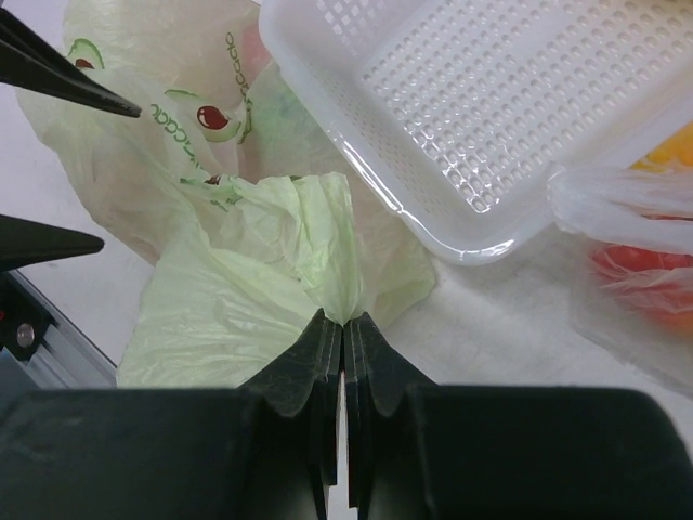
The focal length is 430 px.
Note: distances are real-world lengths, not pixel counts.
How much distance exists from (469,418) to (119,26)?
380mm

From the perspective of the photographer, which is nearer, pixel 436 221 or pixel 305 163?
pixel 436 221

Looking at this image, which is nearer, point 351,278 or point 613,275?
point 351,278

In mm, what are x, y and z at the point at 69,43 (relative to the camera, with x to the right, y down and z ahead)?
(-208, -162, 319)

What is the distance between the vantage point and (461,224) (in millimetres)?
348

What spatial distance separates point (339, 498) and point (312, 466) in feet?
1.178

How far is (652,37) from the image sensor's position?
0.315 meters

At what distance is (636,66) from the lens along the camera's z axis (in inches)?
12.46

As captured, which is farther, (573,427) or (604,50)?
(604,50)

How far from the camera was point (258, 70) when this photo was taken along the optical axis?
34.6 centimetres

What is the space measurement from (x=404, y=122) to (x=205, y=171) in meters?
0.197

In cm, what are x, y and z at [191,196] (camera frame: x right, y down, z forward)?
(-8.9, -3.6, 24.6)

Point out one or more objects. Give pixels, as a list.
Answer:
- clear unprinted bag (639, 271)

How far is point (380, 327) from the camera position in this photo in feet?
1.186

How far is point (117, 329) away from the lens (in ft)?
1.561

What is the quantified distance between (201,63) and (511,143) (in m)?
0.254

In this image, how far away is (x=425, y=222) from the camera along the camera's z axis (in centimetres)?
26.3

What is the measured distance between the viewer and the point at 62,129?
11.52 inches
